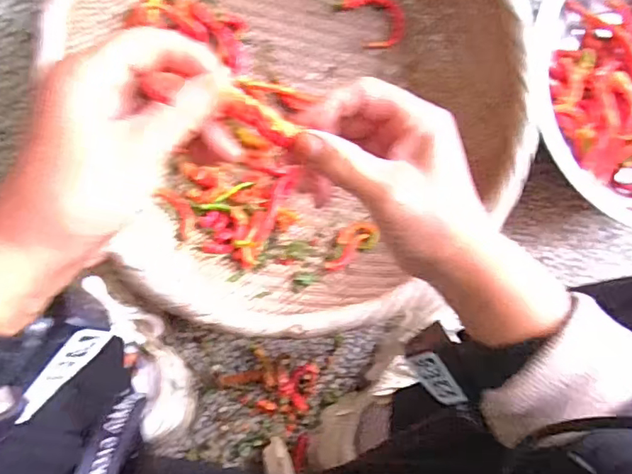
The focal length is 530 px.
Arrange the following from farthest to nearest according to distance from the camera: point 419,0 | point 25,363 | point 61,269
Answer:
point 419,0
point 25,363
point 61,269

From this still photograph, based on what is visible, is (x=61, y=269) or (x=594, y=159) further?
(x=594, y=159)

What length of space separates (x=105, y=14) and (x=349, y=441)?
54.1cm

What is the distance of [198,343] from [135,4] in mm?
403

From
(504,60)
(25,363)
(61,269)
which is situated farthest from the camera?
(504,60)

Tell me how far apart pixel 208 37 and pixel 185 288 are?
296 mm

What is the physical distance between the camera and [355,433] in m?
0.584

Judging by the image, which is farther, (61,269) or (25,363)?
(25,363)

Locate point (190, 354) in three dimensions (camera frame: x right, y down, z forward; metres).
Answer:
(-0.153, 0.143, 0.647)

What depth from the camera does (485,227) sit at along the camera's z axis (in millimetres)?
277

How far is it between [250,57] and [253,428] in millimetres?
454

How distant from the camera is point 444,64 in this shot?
634 mm

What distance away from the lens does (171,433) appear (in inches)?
24.11

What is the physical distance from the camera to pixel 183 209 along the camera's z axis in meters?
0.605

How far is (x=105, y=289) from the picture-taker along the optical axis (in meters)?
0.531

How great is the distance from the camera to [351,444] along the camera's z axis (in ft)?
1.911

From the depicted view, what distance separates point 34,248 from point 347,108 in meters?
0.157

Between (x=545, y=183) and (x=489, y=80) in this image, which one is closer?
(x=489, y=80)

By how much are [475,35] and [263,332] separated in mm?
408

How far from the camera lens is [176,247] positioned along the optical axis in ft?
1.937

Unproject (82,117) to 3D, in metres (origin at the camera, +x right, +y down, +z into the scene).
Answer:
(-0.095, -0.049, 0.215)

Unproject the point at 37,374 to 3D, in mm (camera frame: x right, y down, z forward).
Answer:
(-138, 68, 265)

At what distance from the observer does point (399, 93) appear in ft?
0.877
